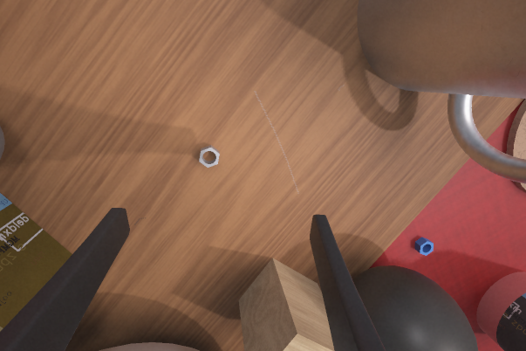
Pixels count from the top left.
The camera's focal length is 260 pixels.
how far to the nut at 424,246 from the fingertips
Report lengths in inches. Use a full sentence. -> The gap between the jaw tips and the nut at 424,246 is about 6.3 inches.
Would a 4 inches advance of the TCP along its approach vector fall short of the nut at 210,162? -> nope
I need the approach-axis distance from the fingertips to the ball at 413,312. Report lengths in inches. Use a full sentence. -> Measured along the approach axis, the fingertips are short of the ball at 413,312 by 0.3 inches.
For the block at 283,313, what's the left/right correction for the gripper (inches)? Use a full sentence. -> The side offset from the fingertips to the block at 283,313 works out to 1.0 inches to the right.
